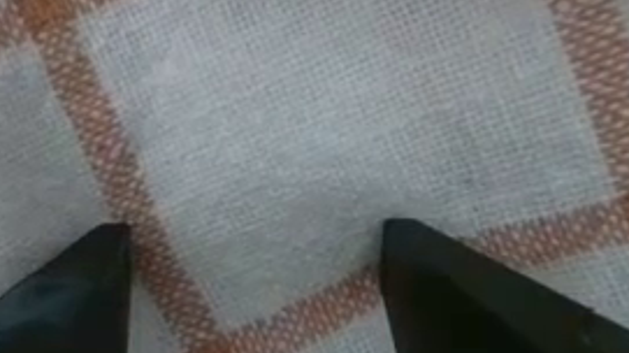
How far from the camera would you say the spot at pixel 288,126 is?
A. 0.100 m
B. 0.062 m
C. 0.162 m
A
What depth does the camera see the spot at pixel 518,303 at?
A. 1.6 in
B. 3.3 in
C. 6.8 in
B
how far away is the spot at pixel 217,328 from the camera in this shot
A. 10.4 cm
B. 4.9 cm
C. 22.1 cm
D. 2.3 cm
A
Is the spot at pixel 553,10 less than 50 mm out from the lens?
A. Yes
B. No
B
